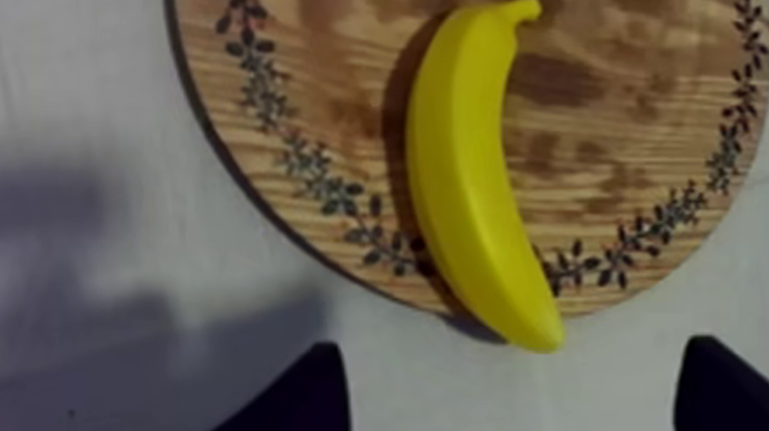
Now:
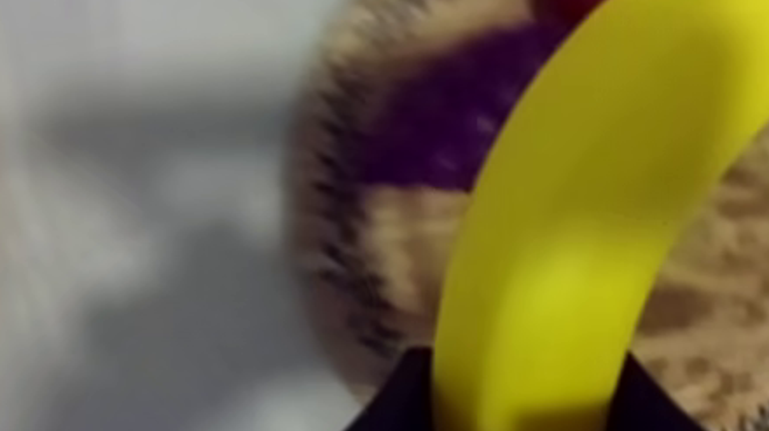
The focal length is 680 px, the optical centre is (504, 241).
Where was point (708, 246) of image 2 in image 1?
[600, 28]
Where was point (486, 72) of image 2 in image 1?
out of view
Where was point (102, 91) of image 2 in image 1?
out of view
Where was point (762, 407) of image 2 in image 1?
[659, 210]
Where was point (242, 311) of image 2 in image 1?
[95, 12]
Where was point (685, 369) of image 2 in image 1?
[577, 152]
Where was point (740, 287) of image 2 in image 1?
[630, 75]
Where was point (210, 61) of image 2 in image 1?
out of view
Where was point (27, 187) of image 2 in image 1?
out of view
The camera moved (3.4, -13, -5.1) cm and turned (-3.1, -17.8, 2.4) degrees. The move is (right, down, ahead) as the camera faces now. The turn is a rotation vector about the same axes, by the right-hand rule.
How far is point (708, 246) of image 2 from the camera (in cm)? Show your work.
Same point in image 1: (600, 28)
Lens distortion: too large to triangulate
Depth by eye ≈ 34.0 cm
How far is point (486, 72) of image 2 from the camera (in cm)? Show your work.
Same point in image 1: out of view, so can't triangulate
Depth by eye ≈ 26.1 cm
